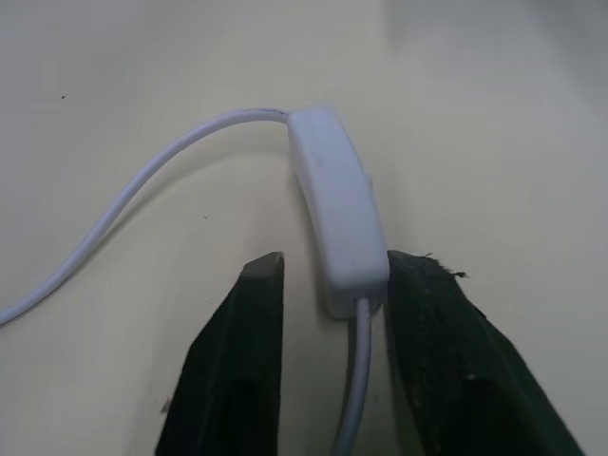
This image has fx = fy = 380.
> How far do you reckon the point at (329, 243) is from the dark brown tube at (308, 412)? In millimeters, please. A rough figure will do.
I can't answer that: there isn't a dark brown tube in the photo.
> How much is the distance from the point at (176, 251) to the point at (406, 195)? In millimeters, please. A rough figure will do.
Around 76 mm.
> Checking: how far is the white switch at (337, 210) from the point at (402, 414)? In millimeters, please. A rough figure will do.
Around 49 mm.
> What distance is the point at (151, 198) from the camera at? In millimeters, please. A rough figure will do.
Around 133 mm.
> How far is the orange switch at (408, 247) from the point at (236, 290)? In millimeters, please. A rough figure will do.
The camera can't see the orange switch from here.
